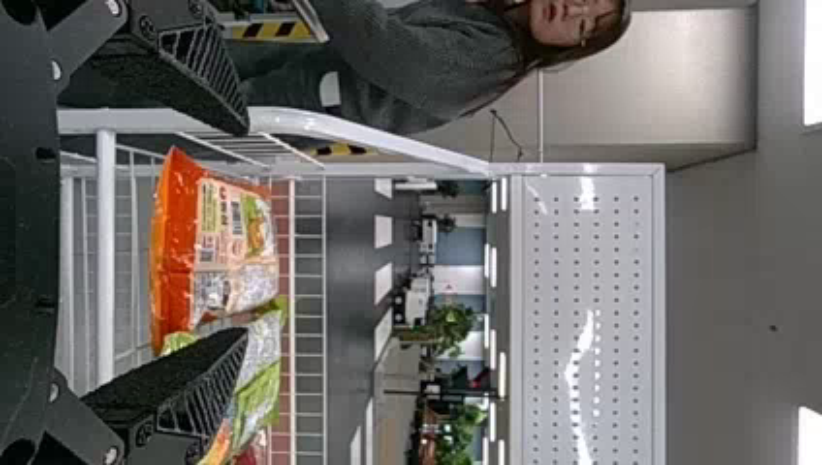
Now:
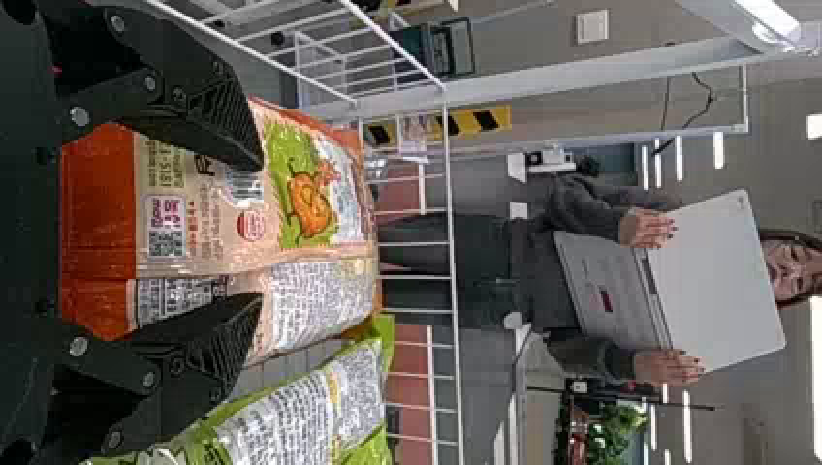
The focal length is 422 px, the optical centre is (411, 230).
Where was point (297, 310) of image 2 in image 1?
[248, 292]
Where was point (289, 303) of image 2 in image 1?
[246, 287]
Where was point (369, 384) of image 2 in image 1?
[276, 336]
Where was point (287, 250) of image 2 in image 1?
[247, 260]
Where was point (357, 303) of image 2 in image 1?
[270, 290]
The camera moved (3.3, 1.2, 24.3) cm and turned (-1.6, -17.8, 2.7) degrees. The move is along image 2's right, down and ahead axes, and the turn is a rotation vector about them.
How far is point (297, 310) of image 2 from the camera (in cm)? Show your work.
Same point in image 1: (248, 292)
Lens distortion: small
Without the rotation = (248, 292) rotated by (1.6, 17.8, -2.7) degrees = (389, 280)
Shift in x = 389 - 297 = 92 px
Pixels from centre = 389 - 411 = -22 px
Depth = (focal length * move right - pixels from centre * move ahead) / shift = (422 * 3.3 - (-22) * 24.3) / 92 = (1392.6 - (-534.6)) / 92 = 1927.2 / 92 = 20.9 cm
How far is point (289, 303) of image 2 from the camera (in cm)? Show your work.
Same point in image 1: (246, 287)
Lens distortion: small
Without the rotation = (246, 287) rotated by (1.6, 17.8, -2.7) degrees = (387, 276)
Shift in x = 387 - 289 = 98 px
Pixels from centre = 387 - 411 = -24 px
Depth = (focal length * move right - pixels from centre * move ahead) / shift = (422 * 3.3 - (-24) * 24.3) / 98 = (1392.6 - (-583.2)) / 98 = 1975.8 / 98 = 20.2 cm
